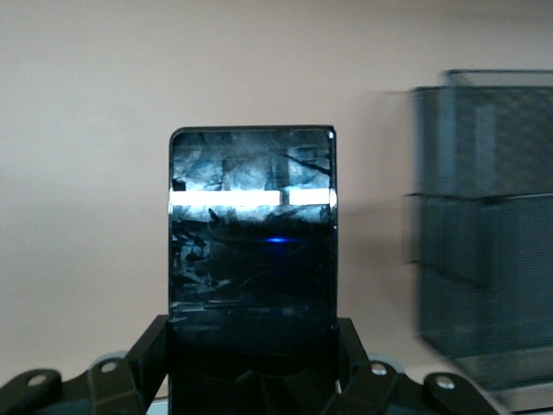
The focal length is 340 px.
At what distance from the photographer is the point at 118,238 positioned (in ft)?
1.273

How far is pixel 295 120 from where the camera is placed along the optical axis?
0.409m

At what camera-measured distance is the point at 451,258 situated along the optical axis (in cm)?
36.4

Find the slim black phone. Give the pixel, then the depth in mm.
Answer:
(252, 258), 140 mm

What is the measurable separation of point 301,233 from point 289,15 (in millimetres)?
356

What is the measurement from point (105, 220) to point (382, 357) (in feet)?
1.275

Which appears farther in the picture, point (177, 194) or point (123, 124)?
point (123, 124)

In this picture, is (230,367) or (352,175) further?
(352,175)

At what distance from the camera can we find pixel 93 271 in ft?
1.268

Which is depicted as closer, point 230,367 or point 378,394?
point 378,394

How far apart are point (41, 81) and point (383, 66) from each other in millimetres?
401

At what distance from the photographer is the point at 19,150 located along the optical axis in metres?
0.368

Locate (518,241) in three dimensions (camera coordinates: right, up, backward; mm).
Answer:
(226, -31, -311)

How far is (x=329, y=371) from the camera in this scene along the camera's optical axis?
0.452 feet

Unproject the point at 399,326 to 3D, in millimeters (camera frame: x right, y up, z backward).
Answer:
(161, -157, -443)

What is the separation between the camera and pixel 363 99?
41.8cm

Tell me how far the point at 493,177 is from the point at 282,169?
1.387 feet

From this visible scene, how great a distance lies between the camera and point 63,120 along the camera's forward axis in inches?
14.66
